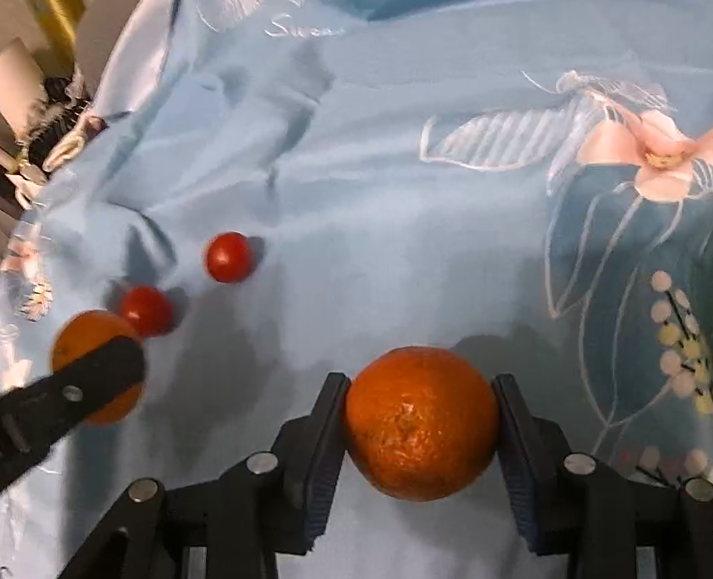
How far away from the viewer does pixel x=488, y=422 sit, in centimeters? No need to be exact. About 9 cm.
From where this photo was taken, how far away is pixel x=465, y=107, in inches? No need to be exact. Somewhere near 9 in.
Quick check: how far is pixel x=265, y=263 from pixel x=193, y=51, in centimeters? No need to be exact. Looks like 32 cm.
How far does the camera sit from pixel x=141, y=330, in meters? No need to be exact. 0.21 m from the camera.
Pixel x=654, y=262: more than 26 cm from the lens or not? No.
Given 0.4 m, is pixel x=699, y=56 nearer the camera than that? Yes.
